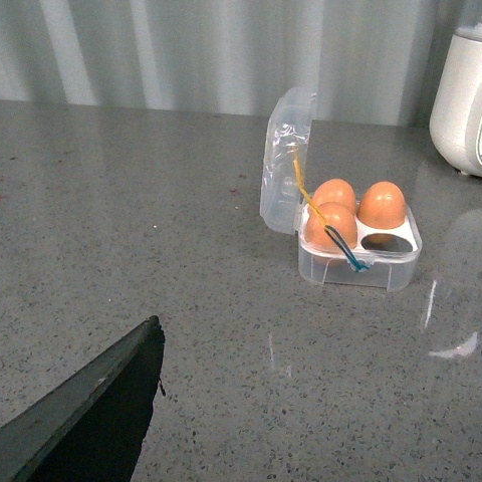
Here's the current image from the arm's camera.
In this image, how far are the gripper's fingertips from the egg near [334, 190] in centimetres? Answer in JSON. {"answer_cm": 26.2}
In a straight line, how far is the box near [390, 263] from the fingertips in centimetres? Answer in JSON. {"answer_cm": 22.5}
